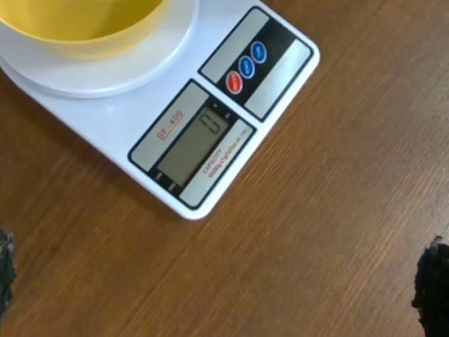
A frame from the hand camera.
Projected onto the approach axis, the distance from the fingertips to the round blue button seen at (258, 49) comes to 22 cm.
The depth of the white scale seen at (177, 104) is 29 cm.
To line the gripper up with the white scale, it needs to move 3 cm left.
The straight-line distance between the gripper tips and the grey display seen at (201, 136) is 19 cm.
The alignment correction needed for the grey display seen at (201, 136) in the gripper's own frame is 1 cm left and 7 cm down.
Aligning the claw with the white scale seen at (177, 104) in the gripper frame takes 3 cm left and 5 cm down.
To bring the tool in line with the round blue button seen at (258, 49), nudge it right.
